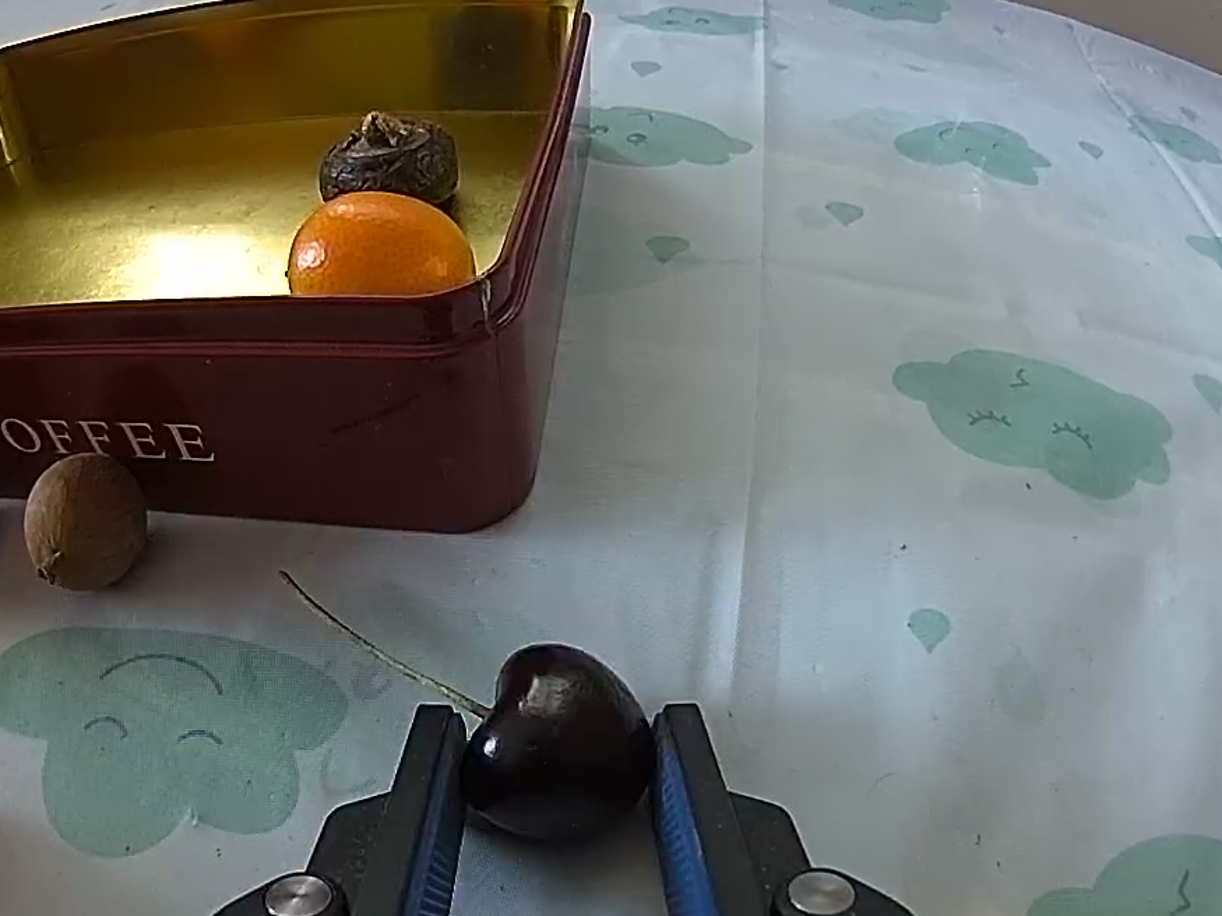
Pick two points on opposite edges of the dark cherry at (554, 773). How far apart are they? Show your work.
Physical size ≈ 2.7 cm
Edges: (526, 840), (602, 663)
Apparent size = √((602 − 526)² + (840 − 663)²) = 193 px
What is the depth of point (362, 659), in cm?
14.0
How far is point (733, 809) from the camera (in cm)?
9.3
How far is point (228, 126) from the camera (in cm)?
27.3
